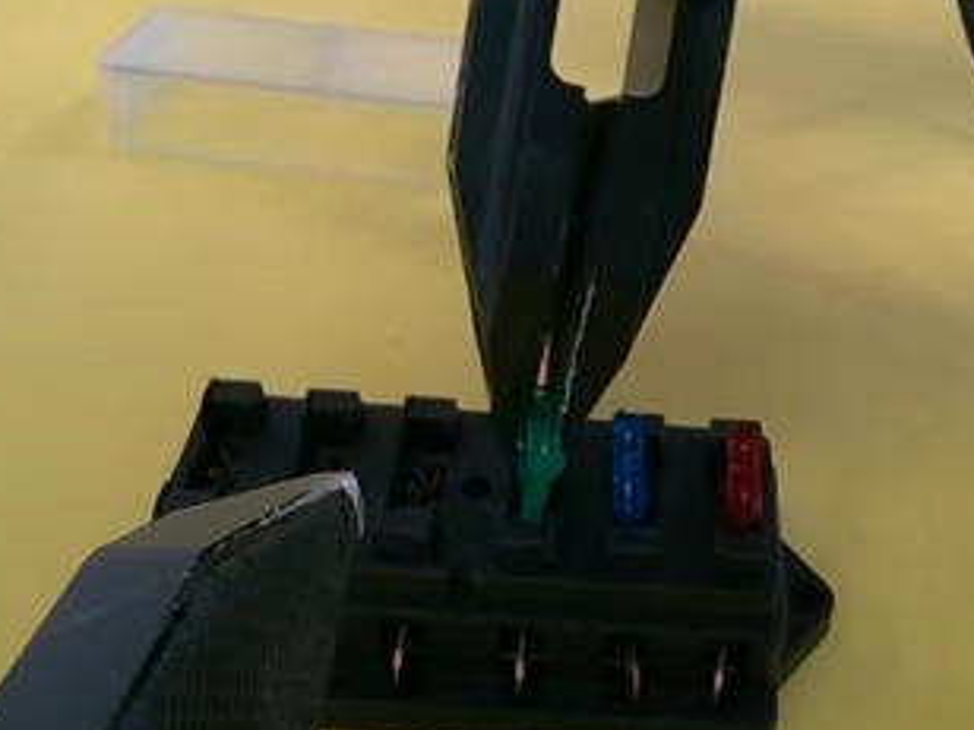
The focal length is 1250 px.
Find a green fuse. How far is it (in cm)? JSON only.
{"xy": [542, 450], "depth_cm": 18.0}
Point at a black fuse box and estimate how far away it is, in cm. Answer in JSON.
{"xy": [589, 624], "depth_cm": 17.9}
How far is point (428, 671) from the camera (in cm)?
18.3
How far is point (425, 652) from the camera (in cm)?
18.1
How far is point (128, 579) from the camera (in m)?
0.073
